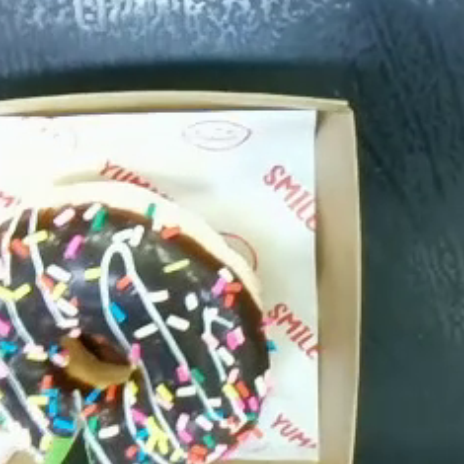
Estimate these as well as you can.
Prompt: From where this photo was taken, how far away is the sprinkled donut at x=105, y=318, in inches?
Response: approximately 6.8 in

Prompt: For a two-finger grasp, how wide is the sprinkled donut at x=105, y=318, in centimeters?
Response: approximately 8.6 cm

